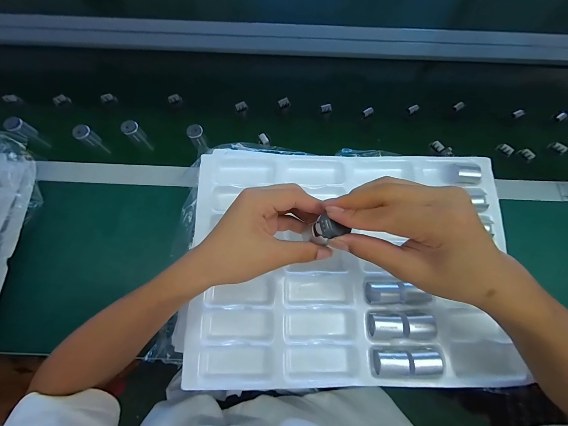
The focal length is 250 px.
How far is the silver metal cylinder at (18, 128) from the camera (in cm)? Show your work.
Endpoints: (3, 121), (39, 134)
Physical span ≈ 7.4 cm
Span in pixels = √((39 − 3)² + (134 − 121)²) = 38 px
Distance from the camera = focal length × physical span ÷ span in pixels = 250 × 7.4 ÷ 38 = 48.7 cm
